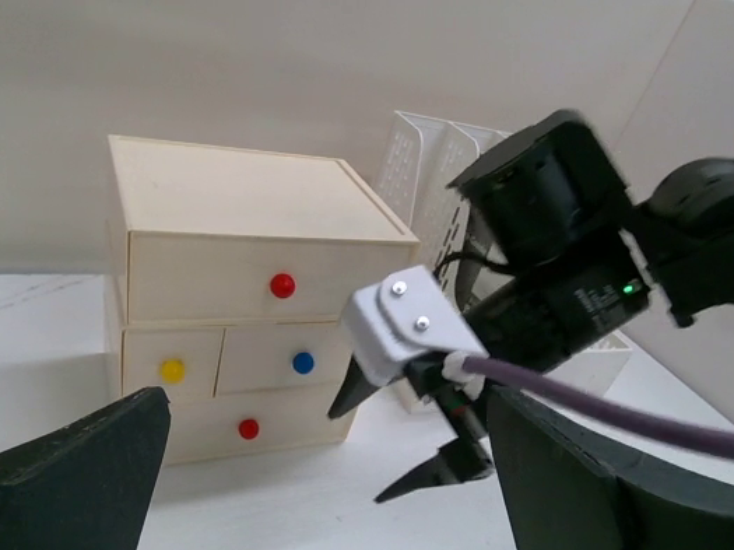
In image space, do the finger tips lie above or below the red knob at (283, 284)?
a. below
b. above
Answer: a
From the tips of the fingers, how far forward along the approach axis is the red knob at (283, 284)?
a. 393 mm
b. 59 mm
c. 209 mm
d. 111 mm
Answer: c
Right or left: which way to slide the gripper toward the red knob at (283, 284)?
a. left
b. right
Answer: a
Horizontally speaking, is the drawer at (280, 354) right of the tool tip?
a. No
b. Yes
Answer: a
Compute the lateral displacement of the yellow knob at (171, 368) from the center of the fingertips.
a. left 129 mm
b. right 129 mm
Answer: a
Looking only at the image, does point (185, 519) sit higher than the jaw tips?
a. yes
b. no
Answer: b
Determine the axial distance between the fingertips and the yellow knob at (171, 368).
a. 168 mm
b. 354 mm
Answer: a
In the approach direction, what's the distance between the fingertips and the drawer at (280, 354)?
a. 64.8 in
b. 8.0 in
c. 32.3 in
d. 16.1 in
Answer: b
